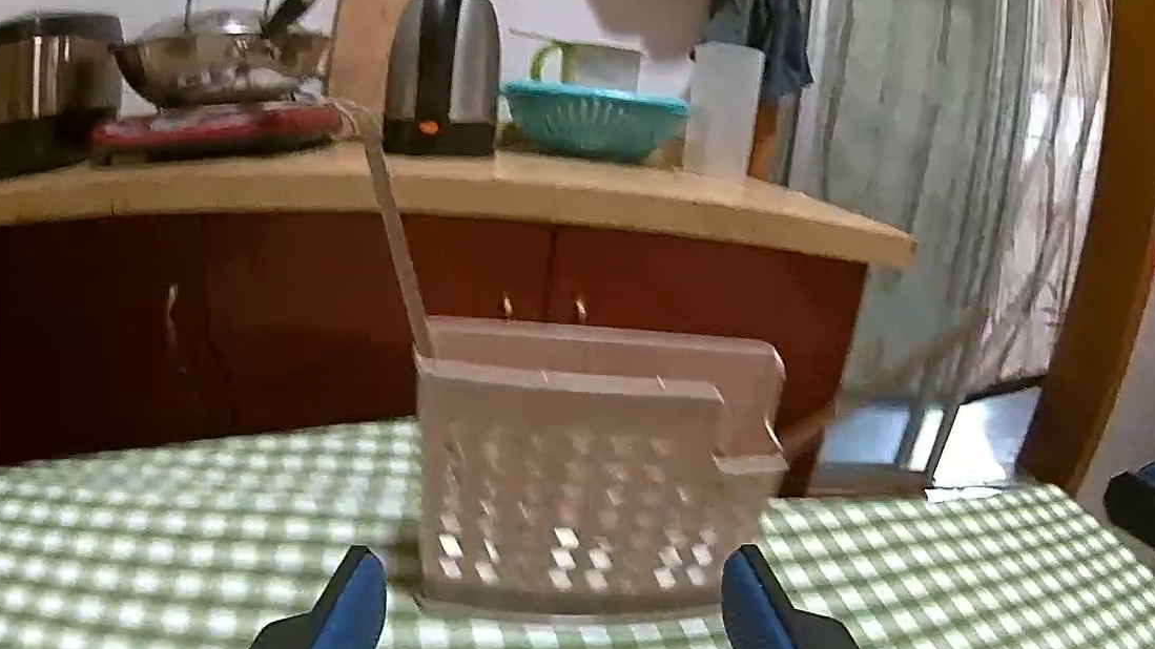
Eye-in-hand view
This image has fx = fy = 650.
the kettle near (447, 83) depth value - 68.2 cm
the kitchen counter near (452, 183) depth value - 57.7 cm
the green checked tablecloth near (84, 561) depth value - 31.5 cm
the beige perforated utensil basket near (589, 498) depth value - 30.3 cm
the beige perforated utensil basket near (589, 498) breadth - 17.8 cm
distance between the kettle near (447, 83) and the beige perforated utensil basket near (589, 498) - 57.7 cm
